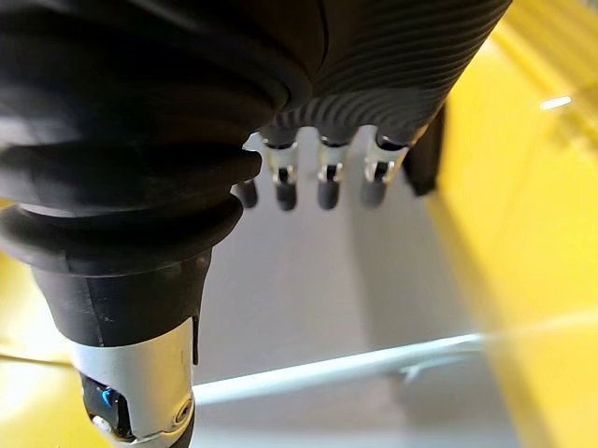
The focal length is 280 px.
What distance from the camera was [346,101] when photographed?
0.086 metres

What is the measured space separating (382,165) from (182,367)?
135mm

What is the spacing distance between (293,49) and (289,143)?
0.088m

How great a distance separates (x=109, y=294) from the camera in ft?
0.208

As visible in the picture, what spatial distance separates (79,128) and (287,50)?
38mm

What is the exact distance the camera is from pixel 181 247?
2.42 inches

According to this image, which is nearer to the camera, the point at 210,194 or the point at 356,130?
the point at 210,194

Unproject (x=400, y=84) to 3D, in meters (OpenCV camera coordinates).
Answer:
(0.030, -0.041, 0.077)

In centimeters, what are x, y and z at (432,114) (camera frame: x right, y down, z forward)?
(4.9, -4.2, 9.8)

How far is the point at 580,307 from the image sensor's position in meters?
0.201

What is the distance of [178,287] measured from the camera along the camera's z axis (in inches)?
2.76

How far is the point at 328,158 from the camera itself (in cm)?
16.3

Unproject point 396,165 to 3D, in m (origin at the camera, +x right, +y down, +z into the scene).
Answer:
(0.060, -0.040, 0.161)

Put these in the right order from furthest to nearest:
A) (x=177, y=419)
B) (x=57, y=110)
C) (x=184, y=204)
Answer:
1. (x=177, y=419)
2. (x=184, y=204)
3. (x=57, y=110)

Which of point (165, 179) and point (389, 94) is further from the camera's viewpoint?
point (389, 94)

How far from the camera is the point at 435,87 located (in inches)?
3.14

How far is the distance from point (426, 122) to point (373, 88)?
0.121ft

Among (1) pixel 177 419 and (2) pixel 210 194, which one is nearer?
(2) pixel 210 194

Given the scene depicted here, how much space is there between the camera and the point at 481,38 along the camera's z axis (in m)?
0.065

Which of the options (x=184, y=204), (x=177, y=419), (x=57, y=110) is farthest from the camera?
(x=177, y=419)

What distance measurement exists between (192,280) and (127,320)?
0.058 feet

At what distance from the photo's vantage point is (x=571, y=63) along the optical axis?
173 millimetres

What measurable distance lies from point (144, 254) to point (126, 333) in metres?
0.028
